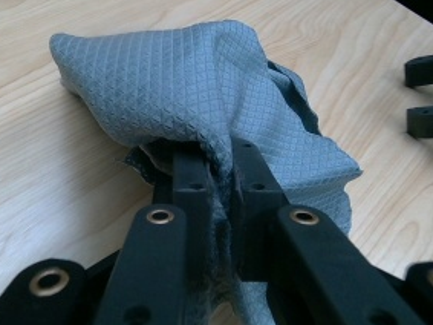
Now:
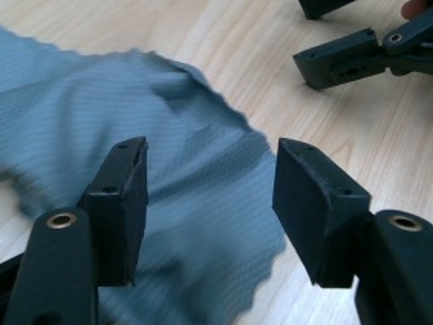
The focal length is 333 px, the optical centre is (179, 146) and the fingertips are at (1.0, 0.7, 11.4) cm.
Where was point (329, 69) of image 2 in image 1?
out of view
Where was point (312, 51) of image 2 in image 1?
[426, 109]
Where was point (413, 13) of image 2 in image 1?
out of view
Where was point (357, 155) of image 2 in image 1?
out of view
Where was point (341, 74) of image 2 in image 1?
out of view
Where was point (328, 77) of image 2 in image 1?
[432, 130]
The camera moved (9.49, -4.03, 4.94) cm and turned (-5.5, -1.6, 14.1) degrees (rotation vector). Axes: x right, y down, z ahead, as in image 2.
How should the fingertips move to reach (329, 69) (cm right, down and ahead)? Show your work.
Same point in image 1: out of view, so can't triangulate
Estimated depth ≈ 16.9 cm
Right of the camera = (x − centre x) × depth / focal length = (329 − 179) × 16.9 / 333 = 7.6 cm
Down from the camera = (y − centre y) × depth / focal length = (69 − 146) × 16.9 / 333 = -3.9 cm
From the fingertips = (right, down, depth) − fingertips = (7.6, -3.9, 16.9) − (1.0, 0.7, 11.4) = (6.6, -4.6, 5.5) cm
Is that point where the fingertips would close? no
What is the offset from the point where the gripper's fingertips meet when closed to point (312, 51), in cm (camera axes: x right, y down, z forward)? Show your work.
Same point in image 1: (426, 109)
Lens distortion: small
Without the rotation = (426, 109) rotated by (5.5, 1.6, -14.1) degrees = (426, 12)
Disparity in x = 426 − 312 = 114 px
Pixels from centre = 426 − 179 = 247 px
Depth = (focal length × move right − pixels from centre × move ahead) / disparity = (333 × 9.49 − 247 × 4.94) / 114 = (3160.17 − 1220.18) / 114 = 1939.99 / 114 = 17.0 cm
Right of the camera = (x − centre x) × depth / focal length = (312 − 179) × 17.0 / 333 = 6.8 cm
Down from the camera = (y − centre y) × depth / focal length = (51 − 146) × 17.0 / 333 = -4.8 cm
From the fingertips = (right, down, depth) − fingertips = (6.8, -4.8, 17.0) − (1.0, 0.7, 11.4) = (5.8, -5.5, 5.6) cm
Is that point where the fingertips would close? no
